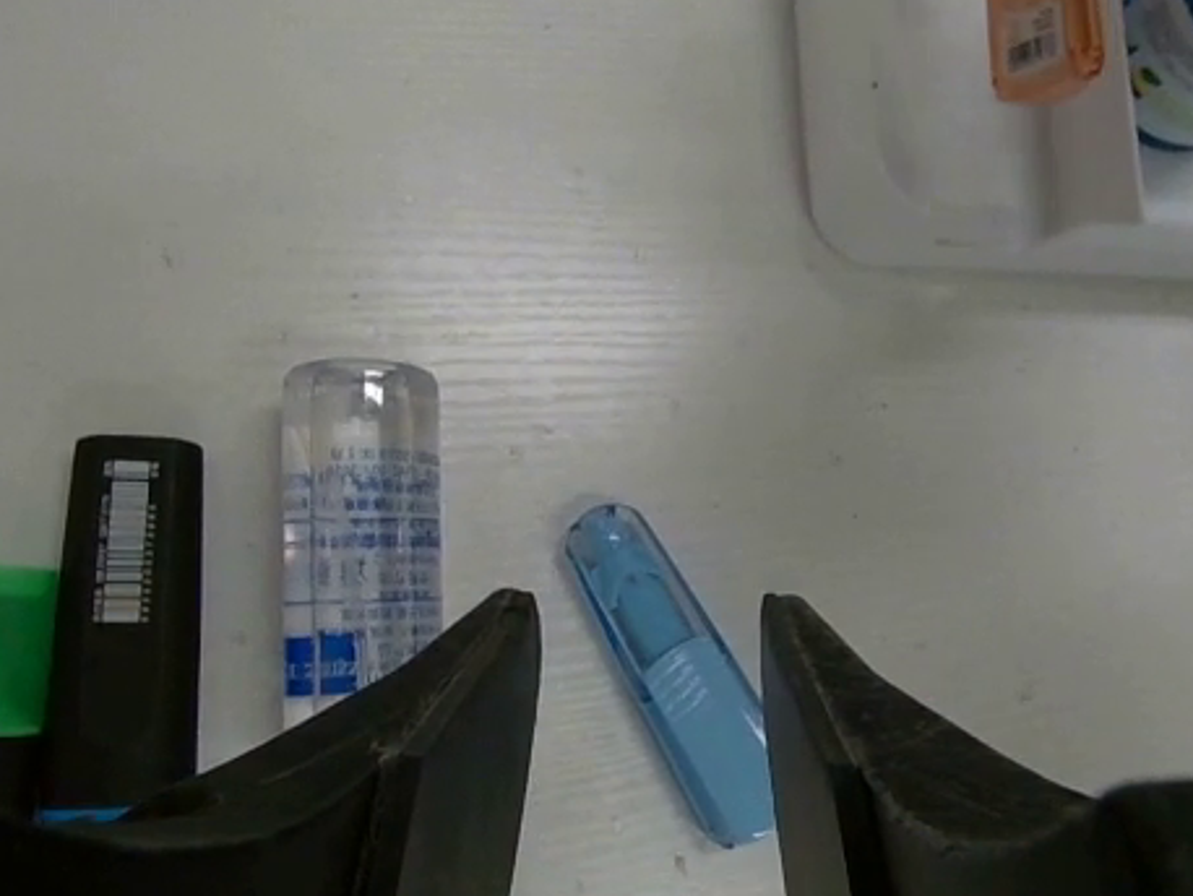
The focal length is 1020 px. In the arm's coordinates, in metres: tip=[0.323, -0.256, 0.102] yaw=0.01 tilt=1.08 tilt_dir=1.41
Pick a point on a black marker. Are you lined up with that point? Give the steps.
Black marker: at (128, 579)
Going straight down, the gripper lands at: (540, 636)
Offset right in the image ≈ -0.085 m
Offset up in the image ≈ 0.010 m
Image right, in the arm's axes = (cos(yaw), sin(yaw)) = (cos(0.01), sin(0.01)) = (1.000, 0.010)
Image up, in the arm's axes = (-sin(yaw), cos(yaw)) = (-0.010, 1.000)
Move = offset right × image right + offset up × image up = -0.085 × (1.000, 0.010) + 0.010 × (-0.010, 1.000) = (-0.085, 0.009) m
Goal = tip + move = (0.323, -0.256) + (-0.085, 0.009) = (0.238, -0.247) m
Distance to move = √((-0.085)² + 0.009²) = 0.085 m
Lined up (within 0.02 m)? 0.085 ≥ 0.02, so no
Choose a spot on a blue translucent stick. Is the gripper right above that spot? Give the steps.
Blue translucent stick: at (668, 709)
Going straight down, the gripper lands at: (540, 636)
Offset right in the image ≈ 0.028 m
Offset up in the image ≈ -0.017 m
Image right, in the arm's axes = (cos(yaw), sin(yaw)) = (cos(0.01), sin(0.01)) = (1.000, 0.010)
Image up, in the arm's axes = (-sin(yaw), cos(yaw)) = (-0.010, 1.000)
Move = offset right × image right + offset up × image up = 0.028 × (1.000, 0.010) + (-0.017) × (-0.010, 1.000) = (0.028, -0.017) m
Goal = tip + move = (0.323, -0.256) + (0.028, -0.017) = (0.351, -0.273) m
Distance to move = √(0.028² + (-0.017)²) = 0.033 m
Lined up (within 0.02 m)? 0.033 ≥ 0.02, so no
